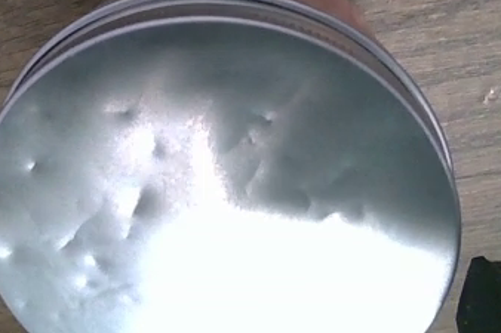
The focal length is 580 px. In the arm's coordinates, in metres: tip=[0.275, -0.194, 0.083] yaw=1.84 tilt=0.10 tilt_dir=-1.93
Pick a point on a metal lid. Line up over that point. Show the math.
Metal lid: at (218, 213)
Going straight down, the gripper lands at: (199, 273)
Offset right in the image ≈ 0.003 m
Offset up in the image ≈ 0.013 m
Image right, in the arm's axes = (cos(yaw), sin(yaw)) = (cos(1.84), sin(1.84)) = (-0.266, 0.964)
Image up, in the arm's axes = (-sin(yaw), cos(yaw)) = (-0.964, -0.266)
Move = offset right × image right + offset up × image up = 0.003 × (-0.266, 0.964) + 0.013 × (-0.964, -0.266) = (-0.013, -0.001) m
Target = tip + move = (0.275, -0.194) + (-0.013, -0.001) = (0.262, -0.195) m
Length of the move = √((-0.013)² + (-0.001)²) = 0.013 m
Lined up before the move (within 0.02 m)? 0.013 < 0.02, so yes
